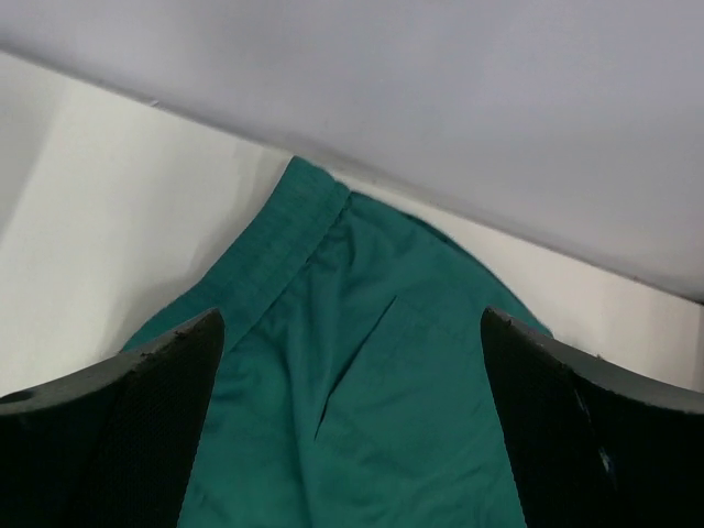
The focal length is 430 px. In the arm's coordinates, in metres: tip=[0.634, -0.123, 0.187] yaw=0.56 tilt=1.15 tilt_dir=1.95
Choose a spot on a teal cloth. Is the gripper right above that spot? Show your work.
Teal cloth: pixel (364, 364)
Spot straight below the gripper: (272, 343)
Offset right in the picture ≈ 0.066 m
Offset up in the picture ≈ -0.014 m
Picture right, in the arm's axes = (cos(yaw), sin(yaw)) = (cos(0.56), sin(0.56)) = (0.847, 0.531)
Picture up, in the arm's axes = (-sin(yaw), cos(yaw)) = (-0.531, 0.847)
Move = offset right · picture right + offset up · picture up = 0.066 · (0.847, 0.531) + (-0.014) · (-0.531, 0.847) = (0.063, 0.023) m
Target = tip + move = (0.634, -0.123) + (0.063, 0.023) = (0.697, -0.100) m
Length of the move = √(0.063² + 0.023²) = 0.067 m
Lined up (within 0.02 m)? 0.067 ≥ 0.02, so no
